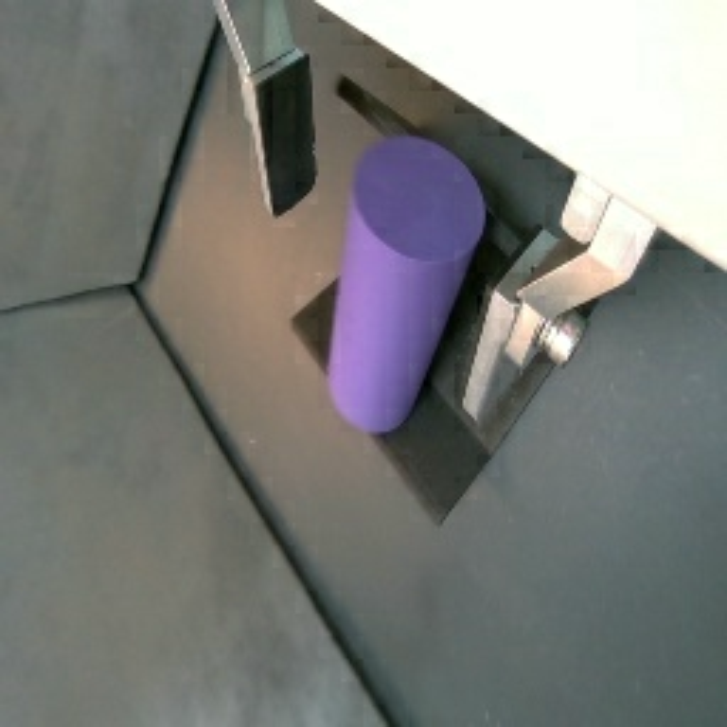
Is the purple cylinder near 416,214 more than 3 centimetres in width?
yes
